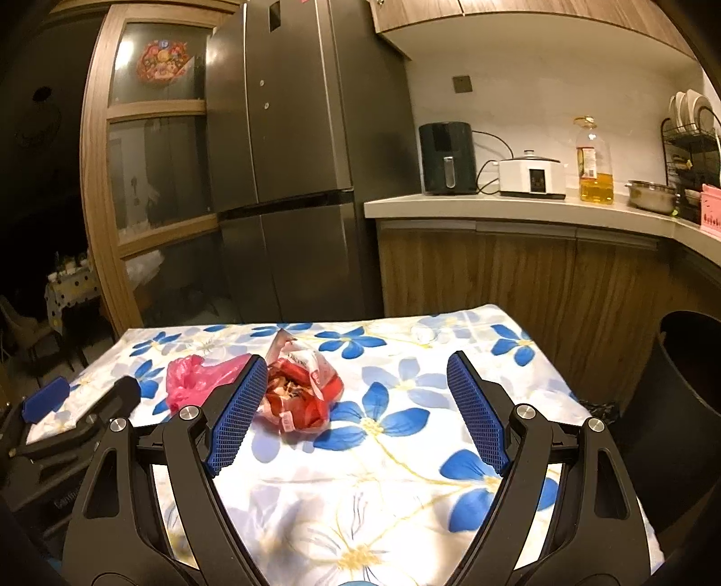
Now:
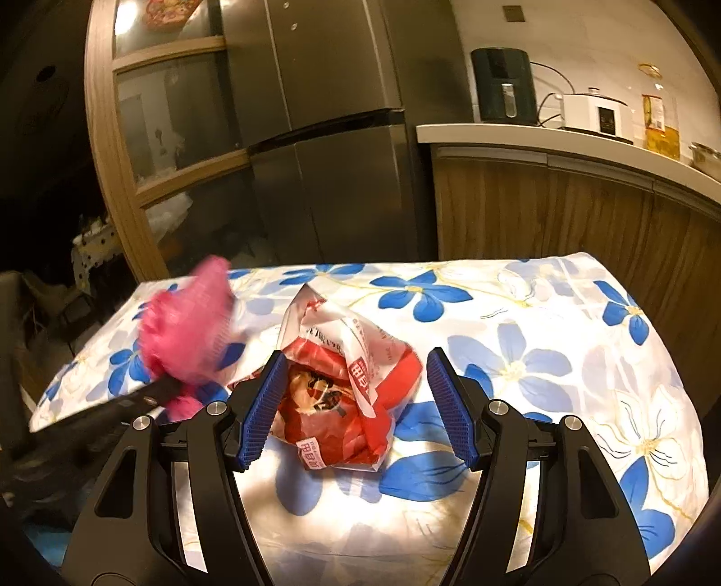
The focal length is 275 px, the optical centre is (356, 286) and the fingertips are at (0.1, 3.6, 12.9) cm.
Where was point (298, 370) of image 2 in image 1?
[279, 375]
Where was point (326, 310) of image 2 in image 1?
[297, 345]
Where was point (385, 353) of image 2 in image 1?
[324, 373]
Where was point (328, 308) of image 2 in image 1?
[298, 343]
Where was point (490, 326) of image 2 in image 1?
[395, 360]
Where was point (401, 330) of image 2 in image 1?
[332, 363]
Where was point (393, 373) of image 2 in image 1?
[328, 384]
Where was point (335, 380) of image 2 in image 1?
[299, 382]
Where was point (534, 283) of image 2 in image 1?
[439, 331]
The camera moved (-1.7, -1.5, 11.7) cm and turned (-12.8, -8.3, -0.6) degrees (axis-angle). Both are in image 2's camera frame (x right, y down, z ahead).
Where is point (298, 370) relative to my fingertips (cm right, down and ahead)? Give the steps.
Match in image 1: (279, 375)
Lens distortion: too large to triangulate
Depth by eye ≈ 11.3 cm
Right of the camera ≈ -2.5 cm
Down from the camera ≈ 3.6 cm
Offset = (right, down, depth) - fingertips = (-2.5, 3.6, 11.3) - (0.1, 3.6, 12.9) = (-2.6, 0.0, -1.6) cm
If I closed now, would that point be between the fingertips? maybe
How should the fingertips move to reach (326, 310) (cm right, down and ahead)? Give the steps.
Match in image 1: (297, 345)
Lens distortion: too large to triangulate
Depth by eye ≈ 12.1 cm
Right of the camera = (x - centre x) * depth / focal length = (326 - 356) * 12.1 / 275 = -1.3 cm
Down from the camera = (y - centre y) * depth / focal length = (310 - 286) * 12.1 / 275 = 1.1 cm
Offset = (right, down, depth) - fingertips = (-1.3, 1.1, 12.1) - (0.1, 3.6, 12.9) = (-1.4, -2.5, -0.8) cm
If I closed now, would that point be between the fingertips? no
